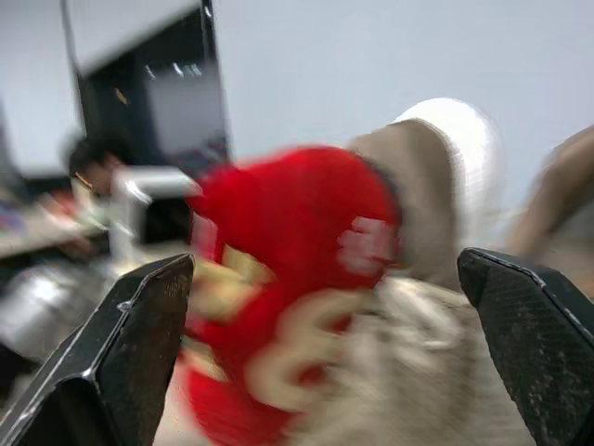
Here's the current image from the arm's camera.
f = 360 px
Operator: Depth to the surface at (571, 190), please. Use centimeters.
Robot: Close to 17.1 centimeters.
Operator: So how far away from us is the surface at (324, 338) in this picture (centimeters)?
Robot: The depth is 12.3 centimeters.
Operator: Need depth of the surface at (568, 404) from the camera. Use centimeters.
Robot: The surface at (568, 404) sits about 6.3 centimeters away.
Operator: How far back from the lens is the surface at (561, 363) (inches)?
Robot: Looks like 2.5 inches.
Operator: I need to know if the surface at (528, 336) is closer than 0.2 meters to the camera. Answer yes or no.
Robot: Yes.
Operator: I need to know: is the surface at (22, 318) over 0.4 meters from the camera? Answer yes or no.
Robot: No.
